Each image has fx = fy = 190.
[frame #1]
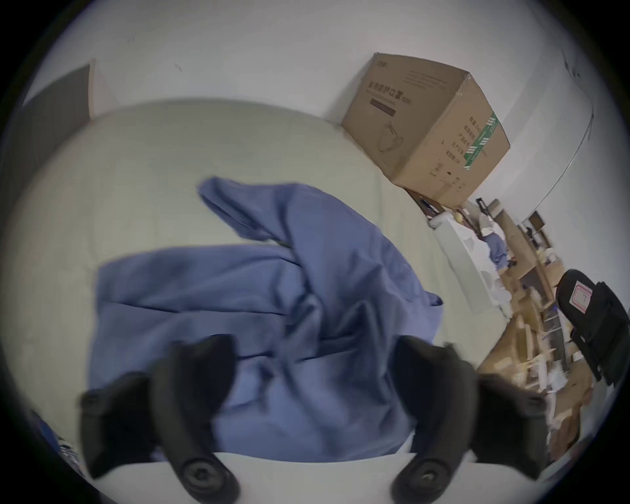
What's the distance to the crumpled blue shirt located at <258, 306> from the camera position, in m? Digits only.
0.192

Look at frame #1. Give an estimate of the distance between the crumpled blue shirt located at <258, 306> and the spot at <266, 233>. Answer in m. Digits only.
0.101

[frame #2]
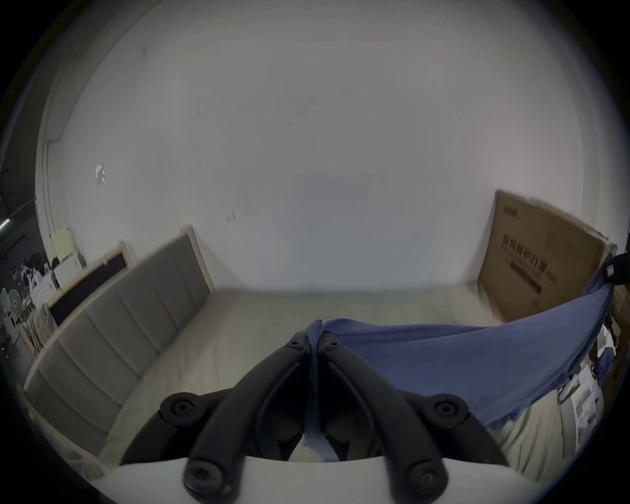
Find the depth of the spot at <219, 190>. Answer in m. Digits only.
0.753

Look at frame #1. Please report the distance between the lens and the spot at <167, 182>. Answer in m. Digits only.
0.243

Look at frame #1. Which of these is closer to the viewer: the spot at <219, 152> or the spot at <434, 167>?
spot at <219, 152>

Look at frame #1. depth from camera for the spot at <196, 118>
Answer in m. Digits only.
0.418

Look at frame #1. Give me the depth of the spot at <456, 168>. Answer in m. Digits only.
0.558

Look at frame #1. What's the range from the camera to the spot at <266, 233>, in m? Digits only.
0.247

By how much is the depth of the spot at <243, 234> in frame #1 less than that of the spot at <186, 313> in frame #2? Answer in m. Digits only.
0.504

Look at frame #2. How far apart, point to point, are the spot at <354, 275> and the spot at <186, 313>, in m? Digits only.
0.841

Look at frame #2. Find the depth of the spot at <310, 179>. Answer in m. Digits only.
0.691

